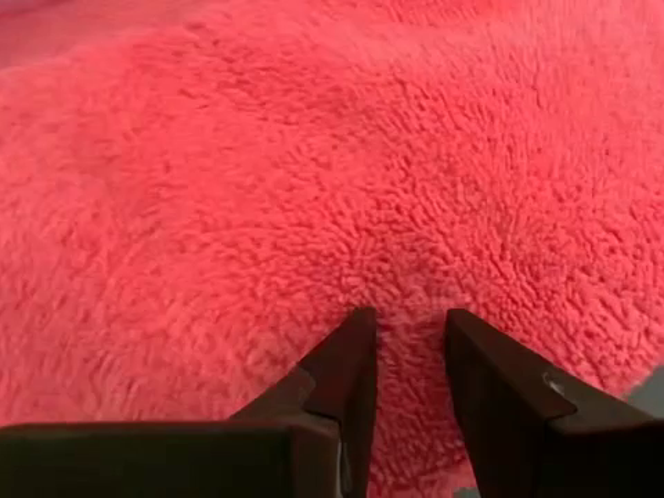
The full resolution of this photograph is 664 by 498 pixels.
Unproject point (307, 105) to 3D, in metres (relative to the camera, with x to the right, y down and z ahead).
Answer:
(-0.006, -0.038, 0.119)

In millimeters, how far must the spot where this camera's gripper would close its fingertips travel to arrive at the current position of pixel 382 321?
7

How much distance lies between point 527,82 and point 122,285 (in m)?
0.12

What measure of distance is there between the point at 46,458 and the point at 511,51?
0.431ft

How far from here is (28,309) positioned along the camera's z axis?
0.348 ft

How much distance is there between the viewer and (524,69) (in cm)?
11.9

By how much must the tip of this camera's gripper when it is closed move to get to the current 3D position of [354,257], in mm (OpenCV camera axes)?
(-13, -18, 2)

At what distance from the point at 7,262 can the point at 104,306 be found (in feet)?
0.08

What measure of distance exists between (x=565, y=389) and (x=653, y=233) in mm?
71

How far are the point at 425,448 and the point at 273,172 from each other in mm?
76

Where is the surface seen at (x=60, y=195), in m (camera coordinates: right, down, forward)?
(-0.066, -0.013, 0.114)

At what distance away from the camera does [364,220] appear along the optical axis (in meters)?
0.11

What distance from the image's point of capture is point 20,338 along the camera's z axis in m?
0.10

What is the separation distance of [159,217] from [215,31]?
5.4cm

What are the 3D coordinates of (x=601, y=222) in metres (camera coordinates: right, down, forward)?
(0.069, -0.007, 0.108)

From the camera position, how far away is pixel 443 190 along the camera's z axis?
0.11m

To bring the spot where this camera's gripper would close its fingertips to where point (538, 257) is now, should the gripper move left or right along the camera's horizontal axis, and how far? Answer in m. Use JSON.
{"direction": "right", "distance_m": 0.032}

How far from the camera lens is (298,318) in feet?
0.35

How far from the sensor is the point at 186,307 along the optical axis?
10.7 centimetres

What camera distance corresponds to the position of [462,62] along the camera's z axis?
0.393ft

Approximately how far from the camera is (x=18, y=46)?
12.5 centimetres

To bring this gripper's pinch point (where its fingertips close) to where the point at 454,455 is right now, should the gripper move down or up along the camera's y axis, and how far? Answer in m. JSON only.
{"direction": "down", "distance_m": 0.028}
